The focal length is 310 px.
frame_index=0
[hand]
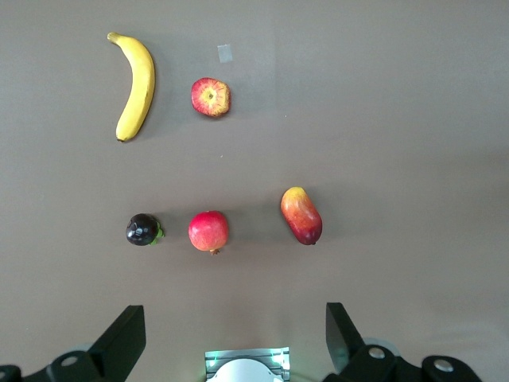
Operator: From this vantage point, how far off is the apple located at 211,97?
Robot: roughly 0.53 m
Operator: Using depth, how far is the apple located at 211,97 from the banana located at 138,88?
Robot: roughly 0.14 m
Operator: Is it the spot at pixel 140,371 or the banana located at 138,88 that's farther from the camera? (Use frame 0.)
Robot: the spot at pixel 140,371
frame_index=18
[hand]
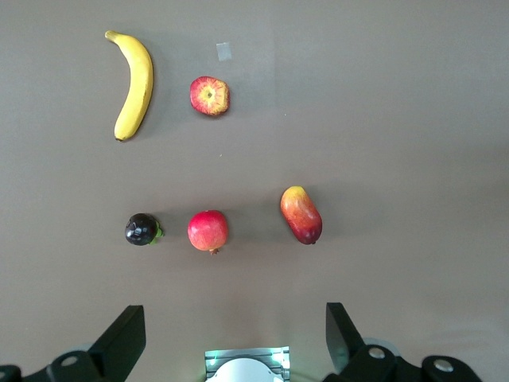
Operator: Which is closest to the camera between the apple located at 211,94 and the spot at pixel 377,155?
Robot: the apple located at 211,94
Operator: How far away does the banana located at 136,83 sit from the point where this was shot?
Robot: roughly 0.54 m
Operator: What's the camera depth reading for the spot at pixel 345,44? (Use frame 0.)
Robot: roughly 0.57 m
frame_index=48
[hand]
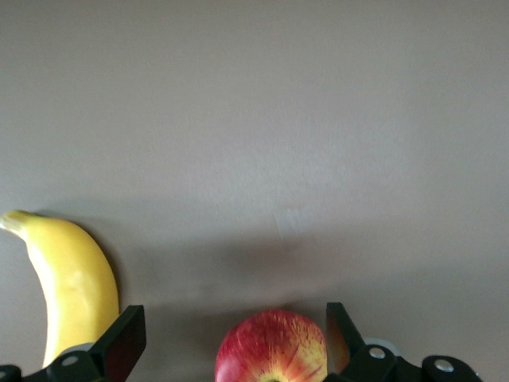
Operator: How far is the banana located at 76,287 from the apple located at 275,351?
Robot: roughly 0.13 m
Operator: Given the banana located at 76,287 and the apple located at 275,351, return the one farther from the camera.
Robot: the banana
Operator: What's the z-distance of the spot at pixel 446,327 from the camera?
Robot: roughly 0.21 m
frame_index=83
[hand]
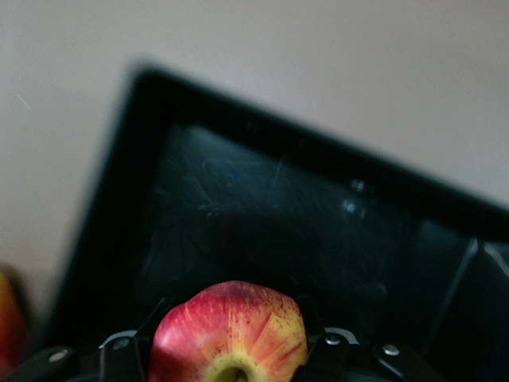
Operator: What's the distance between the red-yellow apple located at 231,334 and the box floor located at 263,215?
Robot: roughly 0.16 m
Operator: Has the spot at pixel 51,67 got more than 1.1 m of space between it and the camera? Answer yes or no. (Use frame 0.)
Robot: no
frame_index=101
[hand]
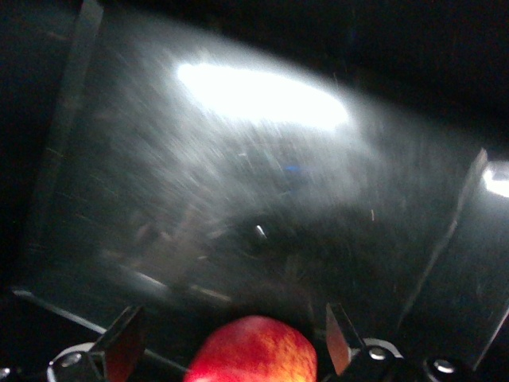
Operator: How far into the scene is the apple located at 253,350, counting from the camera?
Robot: roughly 0.16 m
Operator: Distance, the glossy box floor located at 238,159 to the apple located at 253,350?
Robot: roughly 0.11 m
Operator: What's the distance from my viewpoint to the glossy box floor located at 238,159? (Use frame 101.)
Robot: roughly 0.19 m
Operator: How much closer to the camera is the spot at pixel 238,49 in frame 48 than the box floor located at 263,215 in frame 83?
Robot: 0.05 m
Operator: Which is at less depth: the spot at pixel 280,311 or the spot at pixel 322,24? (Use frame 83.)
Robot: the spot at pixel 280,311
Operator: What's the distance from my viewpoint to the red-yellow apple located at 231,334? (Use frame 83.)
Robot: roughly 0.12 m
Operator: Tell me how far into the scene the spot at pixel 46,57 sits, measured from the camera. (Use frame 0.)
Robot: roughly 0.56 m
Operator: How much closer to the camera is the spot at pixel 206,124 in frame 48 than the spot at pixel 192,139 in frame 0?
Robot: 0.37 m
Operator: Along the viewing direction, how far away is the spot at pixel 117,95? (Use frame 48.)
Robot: roughly 0.23 m
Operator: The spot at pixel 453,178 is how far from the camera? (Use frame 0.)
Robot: roughly 0.63 m
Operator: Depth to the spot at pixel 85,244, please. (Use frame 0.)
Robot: roughly 0.64 m
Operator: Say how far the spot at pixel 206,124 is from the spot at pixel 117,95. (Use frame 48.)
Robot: roughly 0.07 m
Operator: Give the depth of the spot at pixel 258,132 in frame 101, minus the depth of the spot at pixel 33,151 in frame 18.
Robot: -0.41 m
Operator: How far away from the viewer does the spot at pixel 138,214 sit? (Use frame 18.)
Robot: roughly 0.60 m
